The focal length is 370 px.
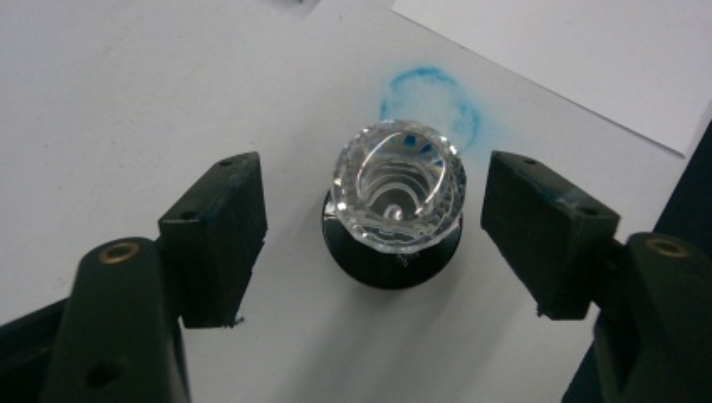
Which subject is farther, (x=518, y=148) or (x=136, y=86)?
(x=136, y=86)

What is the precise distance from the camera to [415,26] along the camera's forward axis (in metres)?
0.184

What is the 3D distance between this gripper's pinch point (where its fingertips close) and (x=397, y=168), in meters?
0.015

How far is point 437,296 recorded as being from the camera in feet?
0.496

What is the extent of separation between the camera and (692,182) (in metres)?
0.156

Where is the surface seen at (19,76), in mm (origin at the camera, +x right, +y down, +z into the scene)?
(-178, -66, 191)

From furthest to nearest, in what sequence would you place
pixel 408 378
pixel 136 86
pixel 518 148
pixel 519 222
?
1. pixel 136 86
2. pixel 518 148
3. pixel 408 378
4. pixel 519 222

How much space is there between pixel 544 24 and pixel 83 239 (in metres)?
0.244

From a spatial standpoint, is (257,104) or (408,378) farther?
(257,104)

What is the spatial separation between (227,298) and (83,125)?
0.523 feet

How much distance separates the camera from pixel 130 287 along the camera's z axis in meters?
0.064

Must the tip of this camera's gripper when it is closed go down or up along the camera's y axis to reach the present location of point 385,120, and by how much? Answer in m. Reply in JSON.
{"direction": "up", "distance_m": 0.034}

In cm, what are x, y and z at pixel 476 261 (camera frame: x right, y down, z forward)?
(5.0, 2.5, 15.4)

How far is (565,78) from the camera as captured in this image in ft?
0.565

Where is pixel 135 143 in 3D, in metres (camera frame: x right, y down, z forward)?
(-0.108, -0.029, 0.177)

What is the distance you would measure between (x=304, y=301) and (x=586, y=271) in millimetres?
108

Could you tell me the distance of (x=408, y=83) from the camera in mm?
177

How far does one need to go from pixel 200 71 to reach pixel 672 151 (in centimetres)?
22.6

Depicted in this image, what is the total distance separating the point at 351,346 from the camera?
14.8 centimetres

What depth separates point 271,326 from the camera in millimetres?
152

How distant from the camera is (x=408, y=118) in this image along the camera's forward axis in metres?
0.172

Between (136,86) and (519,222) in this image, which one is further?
(136,86)

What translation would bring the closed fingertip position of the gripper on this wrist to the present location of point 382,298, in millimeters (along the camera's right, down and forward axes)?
(6, 45, 45)

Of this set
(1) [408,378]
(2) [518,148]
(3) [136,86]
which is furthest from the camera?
(3) [136,86]

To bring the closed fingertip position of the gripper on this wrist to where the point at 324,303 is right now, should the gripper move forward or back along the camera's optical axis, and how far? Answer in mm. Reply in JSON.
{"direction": "forward", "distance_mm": 45}

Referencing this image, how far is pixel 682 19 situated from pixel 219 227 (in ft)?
0.760

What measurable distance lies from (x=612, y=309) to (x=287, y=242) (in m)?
0.120
